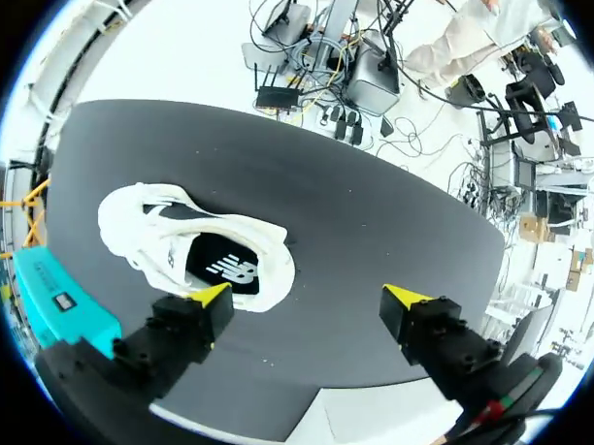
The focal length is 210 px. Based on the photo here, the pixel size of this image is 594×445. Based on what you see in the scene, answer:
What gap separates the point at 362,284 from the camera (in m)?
0.275

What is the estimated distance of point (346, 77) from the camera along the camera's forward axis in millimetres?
777

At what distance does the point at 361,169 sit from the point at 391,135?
0.999 metres

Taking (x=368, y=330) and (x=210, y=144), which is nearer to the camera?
(x=210, y=144)

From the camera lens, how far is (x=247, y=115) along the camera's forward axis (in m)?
0.247

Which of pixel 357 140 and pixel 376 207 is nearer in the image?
pixel 376 207

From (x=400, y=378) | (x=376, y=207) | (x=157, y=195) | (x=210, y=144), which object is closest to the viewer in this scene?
(x=157, y=195)

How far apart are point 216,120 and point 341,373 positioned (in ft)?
1.497

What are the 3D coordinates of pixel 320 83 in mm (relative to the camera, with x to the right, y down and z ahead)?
(109, -669, 818)

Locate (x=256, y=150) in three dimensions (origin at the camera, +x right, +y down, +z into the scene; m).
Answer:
(-0.053, -0.093, 0.251)

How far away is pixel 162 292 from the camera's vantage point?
0.252 metres

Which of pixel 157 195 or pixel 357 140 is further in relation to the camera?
pixel 357 140

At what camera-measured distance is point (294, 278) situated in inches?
10.45

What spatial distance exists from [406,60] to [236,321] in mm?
1385

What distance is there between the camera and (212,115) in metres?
0.242

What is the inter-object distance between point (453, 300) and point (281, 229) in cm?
36.6

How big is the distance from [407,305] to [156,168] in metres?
0.323

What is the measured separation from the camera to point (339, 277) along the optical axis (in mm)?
271

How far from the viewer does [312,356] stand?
0.914 feet

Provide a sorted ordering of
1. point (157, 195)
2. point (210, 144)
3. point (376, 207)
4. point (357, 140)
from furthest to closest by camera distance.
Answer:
1. point (357, 140)
2. point (376, 207)
3. point (210, 144)
4. point (157, 195)

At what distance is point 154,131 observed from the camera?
23.5cm

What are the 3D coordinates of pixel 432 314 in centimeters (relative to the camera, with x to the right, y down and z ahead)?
(5.1, 3.6, 5.9)

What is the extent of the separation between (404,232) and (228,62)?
4.281 ft
